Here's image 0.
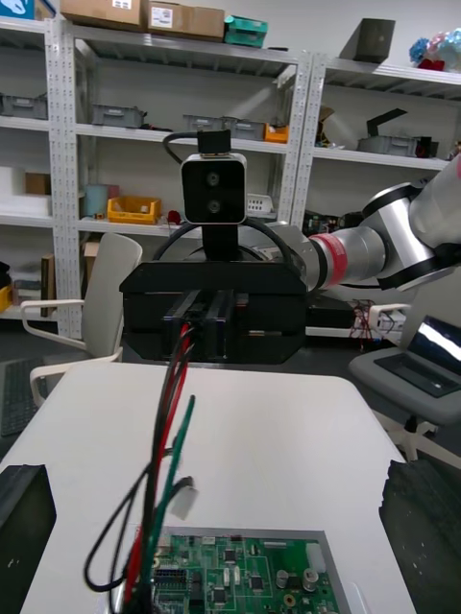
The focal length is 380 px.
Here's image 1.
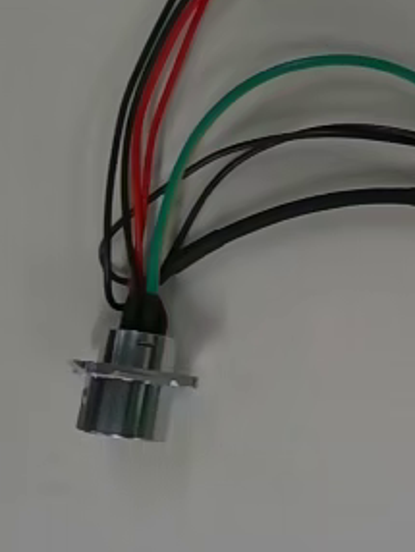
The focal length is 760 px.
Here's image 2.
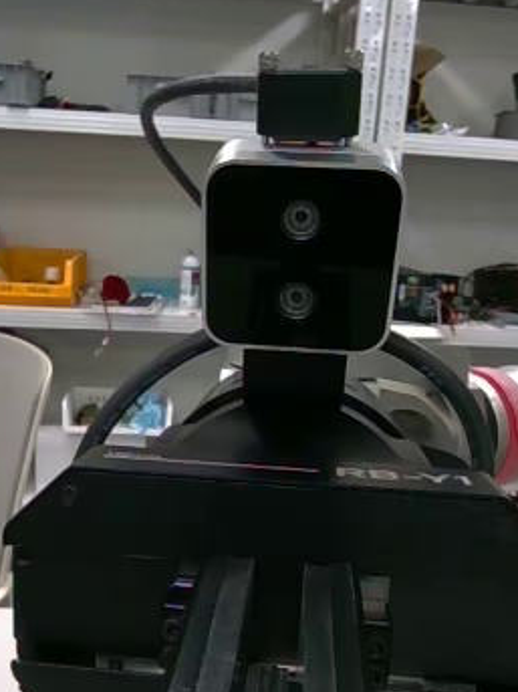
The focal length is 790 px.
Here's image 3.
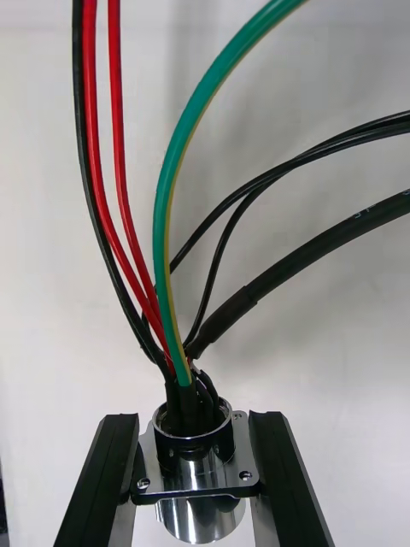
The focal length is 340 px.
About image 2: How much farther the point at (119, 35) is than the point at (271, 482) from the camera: 2.86 m.
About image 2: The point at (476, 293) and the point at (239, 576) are 3.15 m apart.
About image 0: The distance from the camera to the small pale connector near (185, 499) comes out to 0.60 m.
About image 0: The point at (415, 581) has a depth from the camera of 0.09 m.
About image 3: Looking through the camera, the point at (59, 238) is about 0.13 m away.
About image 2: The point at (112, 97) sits 3.05 m from the camera.
